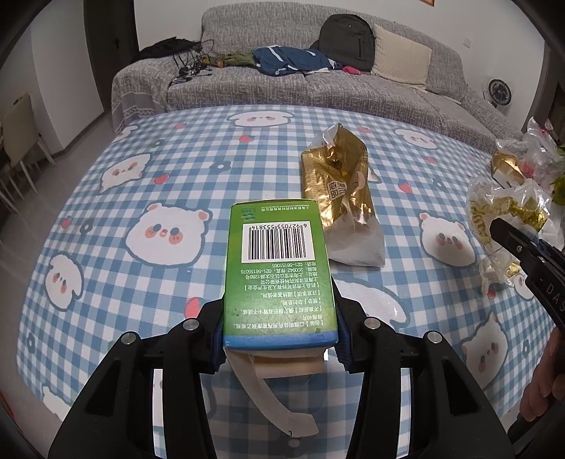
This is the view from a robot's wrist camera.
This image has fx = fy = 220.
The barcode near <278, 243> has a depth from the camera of 10.0 cm.
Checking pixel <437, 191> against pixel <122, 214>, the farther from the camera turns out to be pixel <437, 191>.
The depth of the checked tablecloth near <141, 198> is 24.1 cm.
